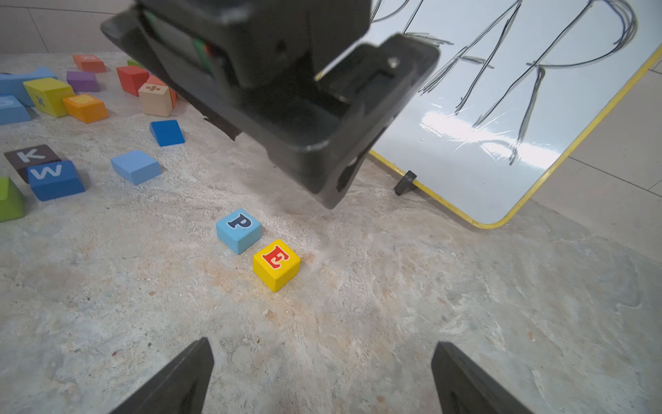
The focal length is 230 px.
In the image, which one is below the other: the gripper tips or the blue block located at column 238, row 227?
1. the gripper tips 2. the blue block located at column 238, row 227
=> 1. the gripper tips
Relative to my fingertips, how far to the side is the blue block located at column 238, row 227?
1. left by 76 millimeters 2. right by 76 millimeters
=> 1. left by 76 millimeters
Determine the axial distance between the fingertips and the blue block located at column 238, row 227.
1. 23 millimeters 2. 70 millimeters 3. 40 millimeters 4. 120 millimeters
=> 4. 120 millimeters
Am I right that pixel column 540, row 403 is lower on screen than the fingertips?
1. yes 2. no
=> 1. yes
